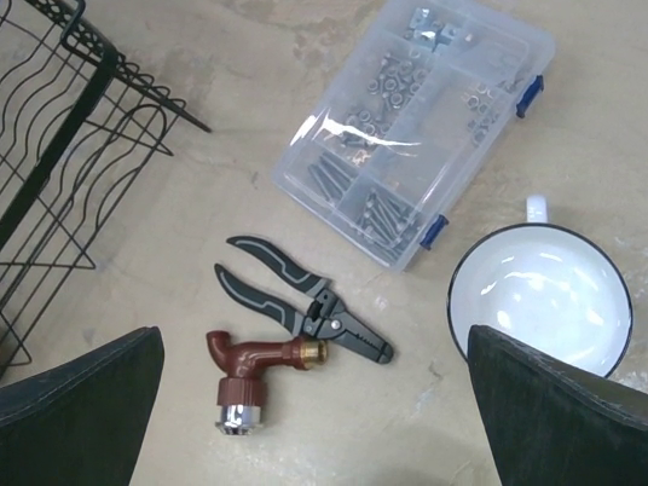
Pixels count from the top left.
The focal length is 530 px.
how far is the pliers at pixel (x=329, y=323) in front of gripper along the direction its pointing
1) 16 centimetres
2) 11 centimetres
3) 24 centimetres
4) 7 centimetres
1) 16 centimetres
